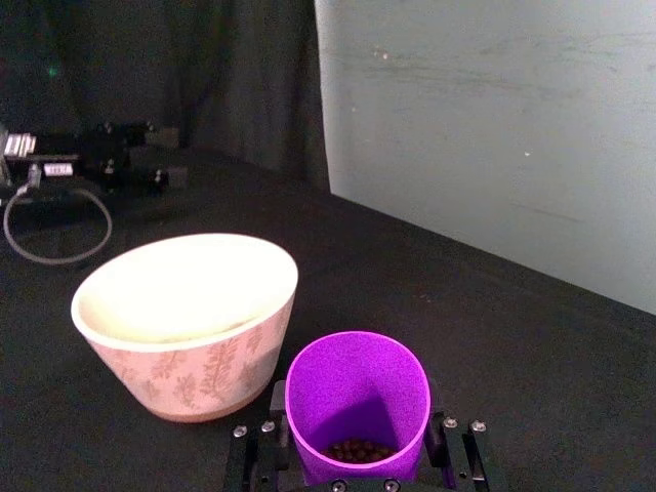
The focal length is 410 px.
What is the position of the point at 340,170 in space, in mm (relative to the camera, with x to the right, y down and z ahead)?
(34, -191, 1016)

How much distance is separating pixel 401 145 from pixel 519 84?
26.2 centimetres

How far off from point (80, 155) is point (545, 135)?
2.085 ft

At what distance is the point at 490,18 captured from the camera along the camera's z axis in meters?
0.639

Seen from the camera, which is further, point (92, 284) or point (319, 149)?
point (319, 149)

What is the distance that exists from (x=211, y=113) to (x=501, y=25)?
598 millimetres

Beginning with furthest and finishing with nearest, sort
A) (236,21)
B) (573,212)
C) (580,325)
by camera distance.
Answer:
1. (236,21)
2. (573,212)
3. (580,325)

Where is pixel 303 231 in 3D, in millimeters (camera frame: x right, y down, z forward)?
(-29, -19, 497)

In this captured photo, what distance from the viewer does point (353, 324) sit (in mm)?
337

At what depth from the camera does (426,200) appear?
84.4 centimetres

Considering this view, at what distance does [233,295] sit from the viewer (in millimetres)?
316

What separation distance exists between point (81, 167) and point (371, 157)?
0.655 metres

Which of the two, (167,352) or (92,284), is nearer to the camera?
(167,352)

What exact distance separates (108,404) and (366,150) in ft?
2.559

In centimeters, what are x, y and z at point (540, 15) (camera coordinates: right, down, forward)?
(31.3, -33.9, 58.7)

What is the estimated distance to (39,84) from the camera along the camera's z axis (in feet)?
2.237

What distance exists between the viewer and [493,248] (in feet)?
2.501

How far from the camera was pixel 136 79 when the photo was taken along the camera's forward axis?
30.51 inches

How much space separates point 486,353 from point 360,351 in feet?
0.588

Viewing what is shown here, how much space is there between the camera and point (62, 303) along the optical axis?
1.168ft

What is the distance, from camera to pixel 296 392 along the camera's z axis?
0.520 feet

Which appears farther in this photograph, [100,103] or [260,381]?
[100,103]

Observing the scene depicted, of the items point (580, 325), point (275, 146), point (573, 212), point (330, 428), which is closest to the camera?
point (330, 428)
